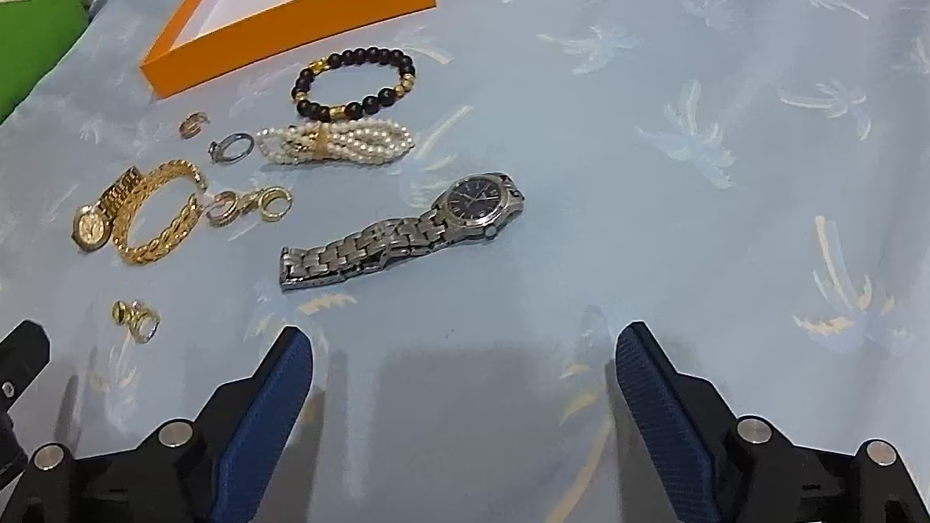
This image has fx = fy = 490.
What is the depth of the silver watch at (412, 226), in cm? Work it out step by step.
Actual span: about 8.9 cm
Edge pixels: (280, 265), (522, 194)
Apparent span = sqrt((522 - 280)^2 + (265 - 194)^2) = 252 px
Distance = focal length * actual span / apparent span = 490 * 8.9 / 252 = 17.3 cm
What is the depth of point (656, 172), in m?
0.164
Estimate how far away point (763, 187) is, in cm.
15.0
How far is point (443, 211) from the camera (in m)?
0.167
